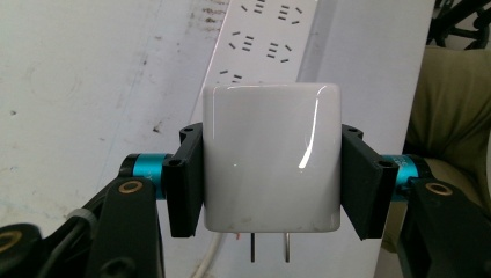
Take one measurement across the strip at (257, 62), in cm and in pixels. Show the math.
Actual span ≈ 8.6 cm
Edge pixels: (215, 48), (298, 76)
Span in the image = sqrt((298 - 215)^2 + (76 - 48)^2) = 88 px
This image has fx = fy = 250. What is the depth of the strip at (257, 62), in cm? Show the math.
Depth = focal length * actual span / span in the image = 250 * 8.6 / 88 = 24.4 cm
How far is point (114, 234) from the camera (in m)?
0.055
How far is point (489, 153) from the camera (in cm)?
38.0
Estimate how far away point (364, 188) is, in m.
0.079
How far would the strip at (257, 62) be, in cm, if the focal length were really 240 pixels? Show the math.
Depth = focal length * actual span / span in the image = 240 * 8.6 / 88 = 23.5 cm
